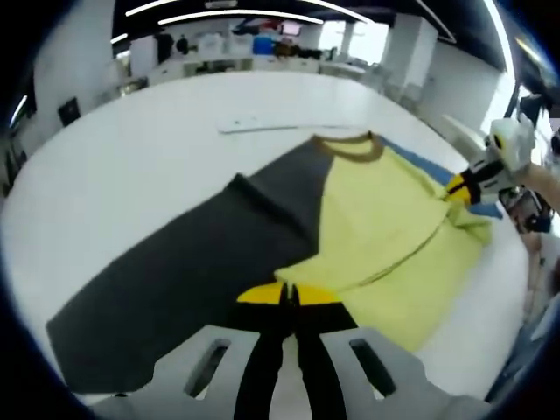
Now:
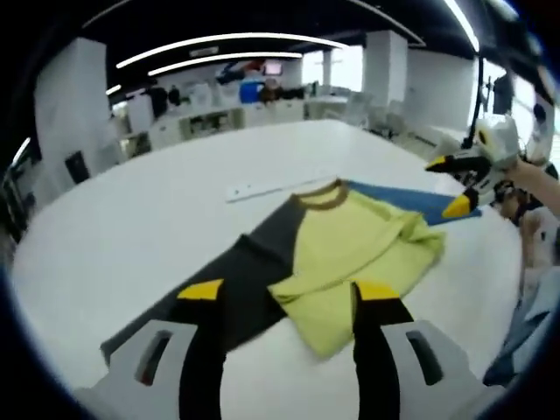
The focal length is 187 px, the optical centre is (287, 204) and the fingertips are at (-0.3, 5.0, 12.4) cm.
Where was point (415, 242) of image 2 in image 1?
[460, 227]
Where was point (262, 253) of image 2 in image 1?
[266, 206]
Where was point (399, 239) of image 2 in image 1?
[446, 220]
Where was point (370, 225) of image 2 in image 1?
[414, 194]
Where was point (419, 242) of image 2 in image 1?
[464, 228]
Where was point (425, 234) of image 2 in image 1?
[471, 220]
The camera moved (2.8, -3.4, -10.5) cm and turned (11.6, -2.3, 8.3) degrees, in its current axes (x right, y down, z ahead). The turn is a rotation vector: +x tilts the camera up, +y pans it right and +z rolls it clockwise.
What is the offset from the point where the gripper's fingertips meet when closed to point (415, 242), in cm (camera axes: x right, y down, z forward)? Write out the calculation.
Same point in image 1: (460, 227)
Lens distortion: too large to triangulate
Depth by eye ≈ 25.5 cm
Right of the camera ≈ 21.6 cm
Down from the camera ≈ 6.4 cm
Offset = (right, down, depth) - fingertips = (21.6, 6.4, 25.5) - (-0.3, 5.0, 12.4) = (21.9, 1.4, 13.1) cm
Between the fingers? no
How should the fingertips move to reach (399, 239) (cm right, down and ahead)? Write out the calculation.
Same point in image 1: (446, 220)
Lens distortion: too large to triangulate
Depth by eye ≈ 27.0 cm
Right of the camera ≈ 19.0 cm
Down from the camera ≈ 5.8 cm
Offset = (right, down, depth) - fingertips = (19.0, 5.8, 27.0) - (-0.3, 5.0, 12.4) = (19.3, 0.8, 14.6) cm
Between the fingers? no
